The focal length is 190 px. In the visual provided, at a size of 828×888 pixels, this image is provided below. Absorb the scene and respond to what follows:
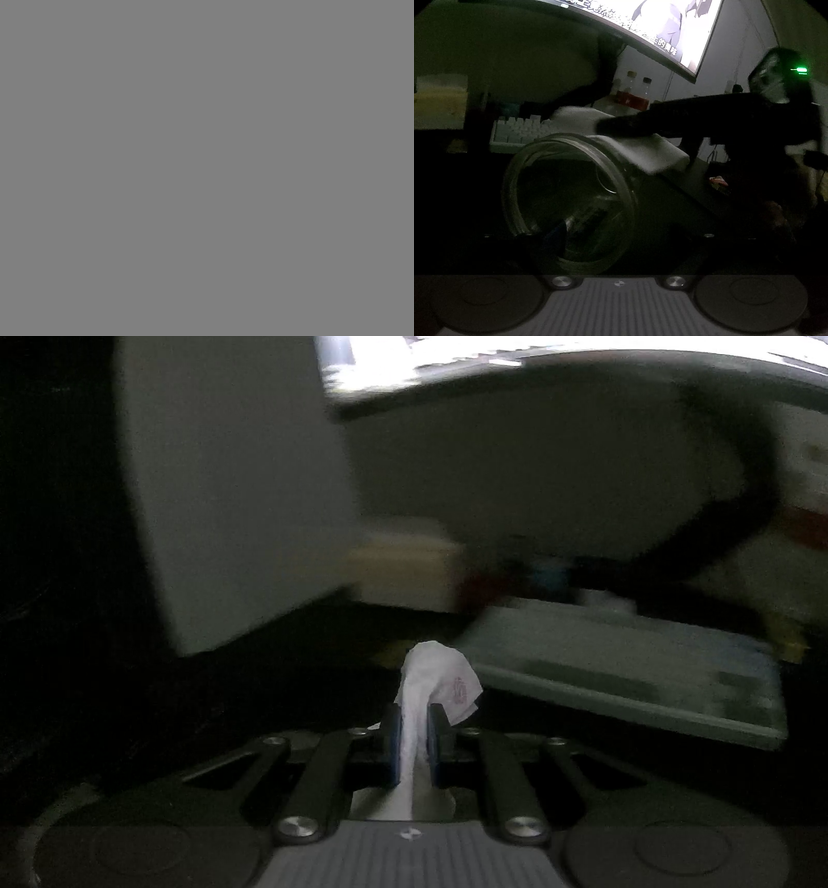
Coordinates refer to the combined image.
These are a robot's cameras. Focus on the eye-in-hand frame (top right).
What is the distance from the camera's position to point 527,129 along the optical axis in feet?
1.086

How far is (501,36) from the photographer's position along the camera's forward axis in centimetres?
35.6

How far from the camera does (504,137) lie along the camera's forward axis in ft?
0.907

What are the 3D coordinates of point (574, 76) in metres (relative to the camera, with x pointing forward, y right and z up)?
(0.541, -0.137, 0.314)

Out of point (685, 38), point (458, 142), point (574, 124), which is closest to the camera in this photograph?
point (574, 124)

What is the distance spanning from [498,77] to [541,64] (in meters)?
0.133

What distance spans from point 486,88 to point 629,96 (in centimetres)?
46.6

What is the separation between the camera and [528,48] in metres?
0.421

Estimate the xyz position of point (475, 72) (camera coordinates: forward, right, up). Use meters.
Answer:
(0.363, -0.396, 0.285)

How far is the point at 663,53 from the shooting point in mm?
394

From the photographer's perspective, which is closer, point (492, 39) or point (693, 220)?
point (693, 220)

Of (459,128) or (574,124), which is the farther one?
(459,128)

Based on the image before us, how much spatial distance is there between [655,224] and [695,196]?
7.07 inches

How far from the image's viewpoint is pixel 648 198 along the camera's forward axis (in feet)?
0.947

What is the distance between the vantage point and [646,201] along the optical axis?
10.73 inches

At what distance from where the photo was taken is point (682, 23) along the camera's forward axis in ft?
1.202

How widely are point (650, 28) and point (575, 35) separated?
0.263 m
